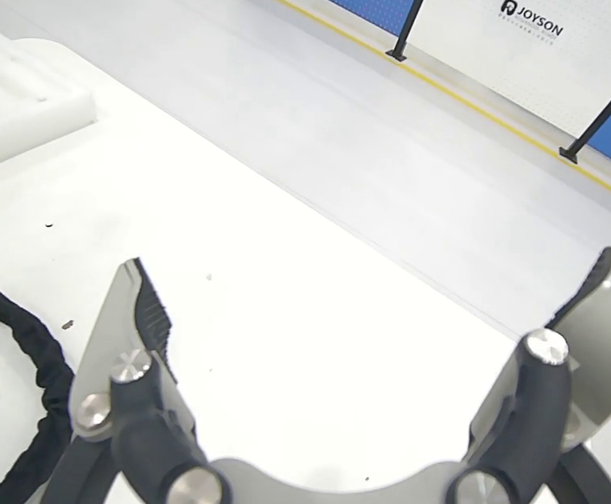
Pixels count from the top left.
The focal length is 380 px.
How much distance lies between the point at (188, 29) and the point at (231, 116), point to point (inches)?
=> ~30.4 in
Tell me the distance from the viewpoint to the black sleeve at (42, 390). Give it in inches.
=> About 13.0 in.
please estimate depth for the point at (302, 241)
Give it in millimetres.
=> It's about 505 mm away.
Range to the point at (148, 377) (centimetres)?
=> Roughly 8.5 cm from the viewpoint.
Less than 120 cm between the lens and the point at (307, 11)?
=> No
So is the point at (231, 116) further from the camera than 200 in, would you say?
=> No
